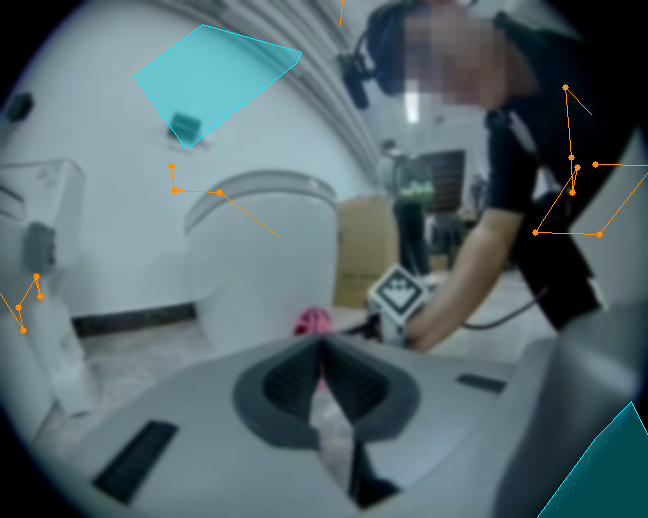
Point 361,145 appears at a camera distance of 251.0 cm.
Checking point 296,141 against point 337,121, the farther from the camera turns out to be point 337,121.
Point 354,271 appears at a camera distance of 81.7 cm.
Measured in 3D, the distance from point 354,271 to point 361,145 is 288.1 cm.
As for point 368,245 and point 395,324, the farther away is point 368,245.
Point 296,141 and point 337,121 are 124.6 cm apart.
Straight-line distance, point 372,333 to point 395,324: 3.9 cm.
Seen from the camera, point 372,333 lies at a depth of 20.6 cm.
